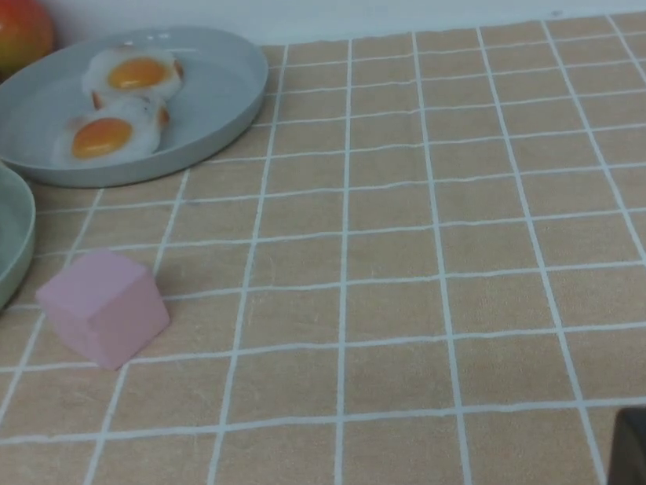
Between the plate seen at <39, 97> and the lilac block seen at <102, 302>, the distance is 10.5 in.
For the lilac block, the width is 2.0 in.
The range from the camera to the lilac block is 11.7 in.
